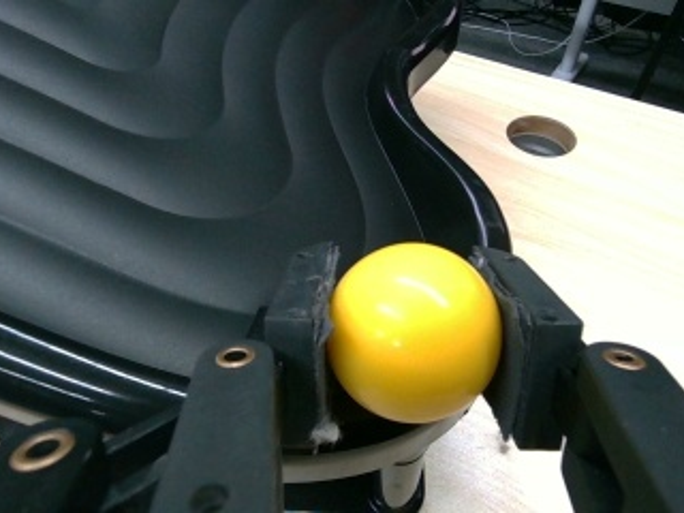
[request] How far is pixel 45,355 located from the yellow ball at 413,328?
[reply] My estimate is 5.8 cm.
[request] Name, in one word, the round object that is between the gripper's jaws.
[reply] Ball
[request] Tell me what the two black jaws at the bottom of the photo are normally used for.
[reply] Gripping and holding objects
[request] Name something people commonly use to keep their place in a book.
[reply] A bookmark
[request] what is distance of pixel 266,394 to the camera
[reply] I'd estimate 6.1 cm.
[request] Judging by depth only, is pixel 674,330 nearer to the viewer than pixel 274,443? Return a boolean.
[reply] False
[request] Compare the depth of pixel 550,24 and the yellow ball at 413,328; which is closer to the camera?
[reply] Going with the yellow ball at 413,328.
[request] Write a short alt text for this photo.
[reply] A robot gripper holds a shiny ball beside a black wavy surface on a light wooden table.
